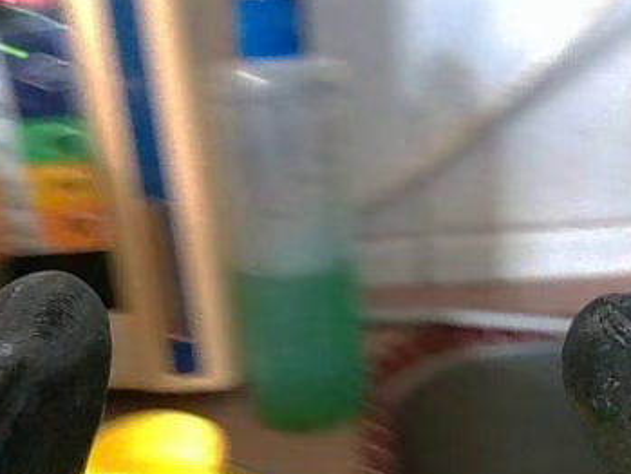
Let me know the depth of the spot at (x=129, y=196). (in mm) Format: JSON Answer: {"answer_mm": 323}
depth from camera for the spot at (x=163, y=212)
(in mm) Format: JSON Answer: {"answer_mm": 325}
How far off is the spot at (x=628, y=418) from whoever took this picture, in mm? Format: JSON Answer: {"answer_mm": 86}
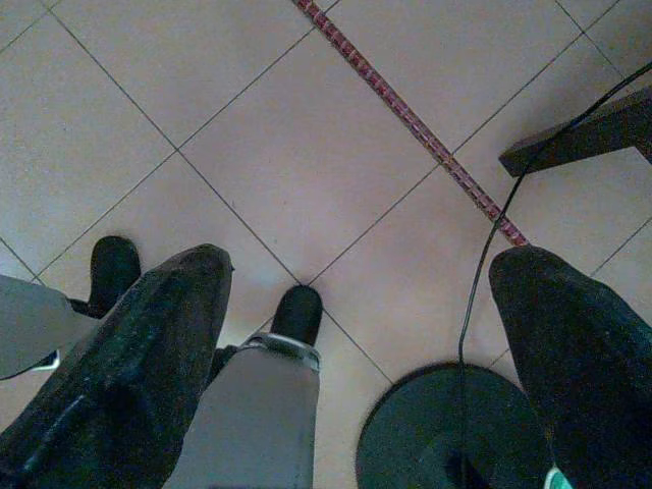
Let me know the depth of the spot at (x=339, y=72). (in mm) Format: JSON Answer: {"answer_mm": 641}
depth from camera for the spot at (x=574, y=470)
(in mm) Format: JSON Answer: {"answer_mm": 71}
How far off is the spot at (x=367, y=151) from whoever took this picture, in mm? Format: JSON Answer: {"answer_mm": 645}
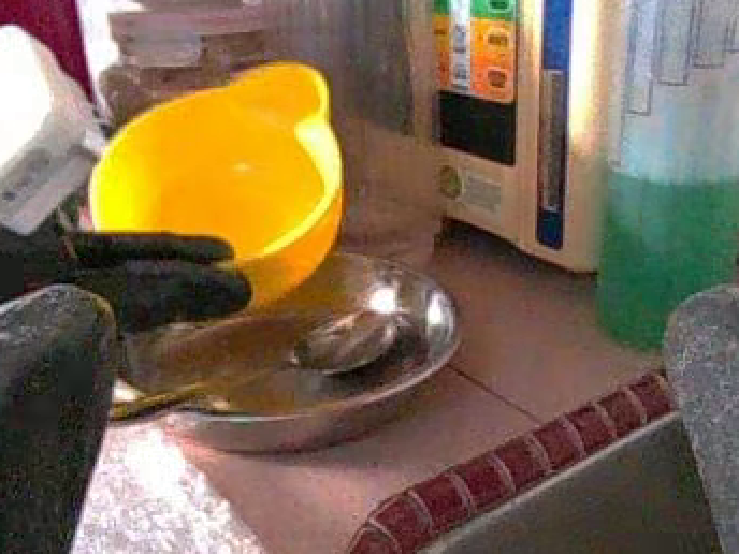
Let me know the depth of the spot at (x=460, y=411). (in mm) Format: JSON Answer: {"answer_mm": 361}
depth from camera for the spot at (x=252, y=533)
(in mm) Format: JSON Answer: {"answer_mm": 278}
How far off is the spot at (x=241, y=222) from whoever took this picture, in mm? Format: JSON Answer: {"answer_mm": 396}
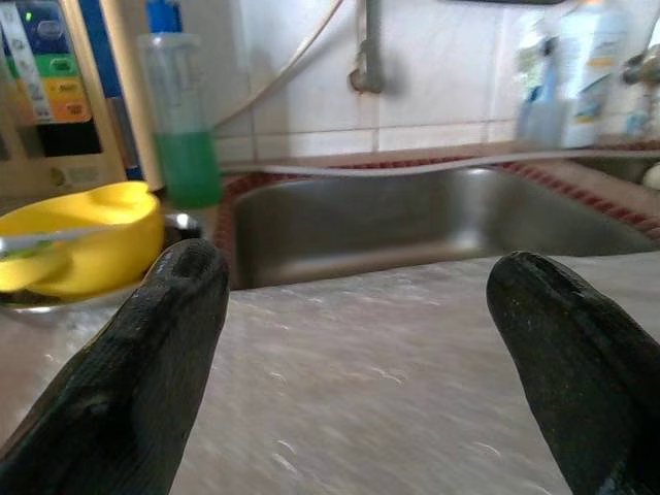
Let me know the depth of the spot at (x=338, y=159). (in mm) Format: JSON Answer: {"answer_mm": 625}
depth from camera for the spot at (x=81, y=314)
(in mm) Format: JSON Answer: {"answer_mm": 256}
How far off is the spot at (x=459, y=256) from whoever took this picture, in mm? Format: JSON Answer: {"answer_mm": 635}
